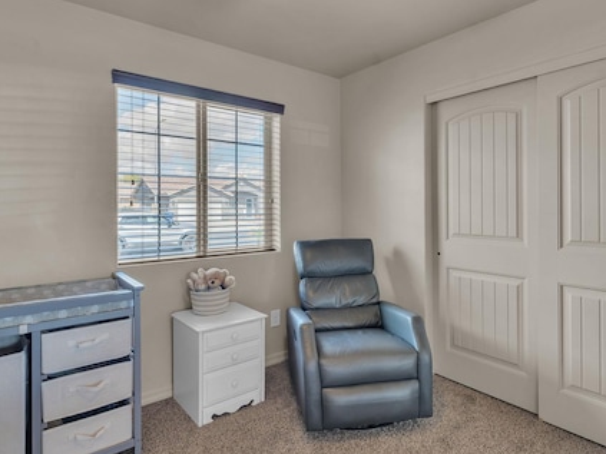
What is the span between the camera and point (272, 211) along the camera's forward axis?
126 inches

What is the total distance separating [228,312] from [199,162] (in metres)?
1.06

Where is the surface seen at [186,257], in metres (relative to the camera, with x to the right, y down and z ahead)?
(-0.80, 0.20, 2.77)

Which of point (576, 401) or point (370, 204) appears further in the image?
point (370, 204)

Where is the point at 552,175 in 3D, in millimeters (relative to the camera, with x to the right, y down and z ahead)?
(1414, -296, 2157)

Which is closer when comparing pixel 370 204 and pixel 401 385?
pixel 401 385

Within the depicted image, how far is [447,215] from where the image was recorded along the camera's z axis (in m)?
2.77

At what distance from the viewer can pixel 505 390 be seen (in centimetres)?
252

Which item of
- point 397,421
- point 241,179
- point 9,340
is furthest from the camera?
point 241,179

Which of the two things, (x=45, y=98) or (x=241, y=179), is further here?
(x=241, y=179)

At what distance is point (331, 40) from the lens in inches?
105

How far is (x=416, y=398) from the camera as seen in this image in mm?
2197

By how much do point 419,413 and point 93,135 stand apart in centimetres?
245

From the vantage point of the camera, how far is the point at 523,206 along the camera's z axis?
234 cm

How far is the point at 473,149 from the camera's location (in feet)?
8.46

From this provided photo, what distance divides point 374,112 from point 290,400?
88.1 inches

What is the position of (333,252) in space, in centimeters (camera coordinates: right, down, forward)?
(22, 18, 284)

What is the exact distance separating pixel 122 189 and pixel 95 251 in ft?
1.33

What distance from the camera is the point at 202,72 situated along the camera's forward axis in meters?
2.70

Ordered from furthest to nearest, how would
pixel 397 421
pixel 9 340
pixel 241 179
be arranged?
pixel 241 179, pixel 397 421, pixel 9 340

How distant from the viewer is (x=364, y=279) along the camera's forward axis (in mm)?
2838

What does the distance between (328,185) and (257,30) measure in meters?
1.42

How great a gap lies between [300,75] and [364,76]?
21.6 inches
